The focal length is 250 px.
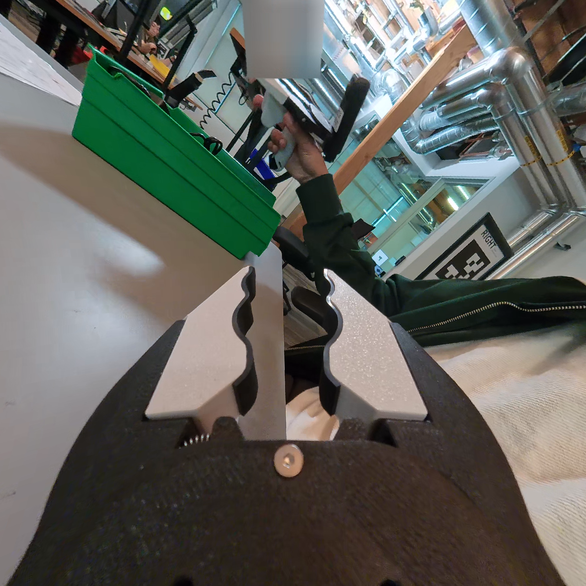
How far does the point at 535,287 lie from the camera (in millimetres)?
269

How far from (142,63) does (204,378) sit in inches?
149.55

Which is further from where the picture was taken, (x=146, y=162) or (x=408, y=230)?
(x=408, y=230)

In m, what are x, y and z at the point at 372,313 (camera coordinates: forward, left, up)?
(0.097, -0.031, -0.008)

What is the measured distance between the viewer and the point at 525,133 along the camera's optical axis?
213.3 centimetres

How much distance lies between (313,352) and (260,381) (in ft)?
0.57

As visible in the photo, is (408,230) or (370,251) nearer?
(370,251)

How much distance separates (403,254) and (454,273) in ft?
13.31

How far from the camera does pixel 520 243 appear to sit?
2.63 meters

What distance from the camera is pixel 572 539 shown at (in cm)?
15.2

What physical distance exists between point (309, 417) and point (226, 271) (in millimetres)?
217

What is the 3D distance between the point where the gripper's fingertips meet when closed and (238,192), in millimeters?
245

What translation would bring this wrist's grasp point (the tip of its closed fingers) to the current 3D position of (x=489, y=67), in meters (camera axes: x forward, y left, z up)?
(1.719, -1.493, 1.702)

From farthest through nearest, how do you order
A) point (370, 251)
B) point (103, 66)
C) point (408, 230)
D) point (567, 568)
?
1. point (408, 230)
2. point (370, 251)
3. point (103, 66)
4. point (567, 568)

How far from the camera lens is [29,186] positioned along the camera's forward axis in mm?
204

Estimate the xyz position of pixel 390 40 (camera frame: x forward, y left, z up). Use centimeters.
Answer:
(348.6, -138.7, 358.6)

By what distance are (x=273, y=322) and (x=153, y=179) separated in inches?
10.16

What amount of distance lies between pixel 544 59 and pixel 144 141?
367.2cm

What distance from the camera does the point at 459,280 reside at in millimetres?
398

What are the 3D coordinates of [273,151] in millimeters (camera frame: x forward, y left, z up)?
(446, 35, 256)

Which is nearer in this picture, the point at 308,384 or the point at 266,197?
the point at 308,384

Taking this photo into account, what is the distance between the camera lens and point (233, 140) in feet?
9.37

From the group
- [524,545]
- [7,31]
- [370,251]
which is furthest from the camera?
[370,251]

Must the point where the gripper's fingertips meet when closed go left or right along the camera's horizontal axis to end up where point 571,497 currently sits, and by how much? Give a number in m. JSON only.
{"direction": "right", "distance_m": 0.187}

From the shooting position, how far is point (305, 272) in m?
2.15

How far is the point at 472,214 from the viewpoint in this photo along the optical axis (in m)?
2.68

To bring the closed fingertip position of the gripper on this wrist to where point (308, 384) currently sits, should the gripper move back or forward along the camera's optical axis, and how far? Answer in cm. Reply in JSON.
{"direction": "forward", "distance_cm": 24.3}
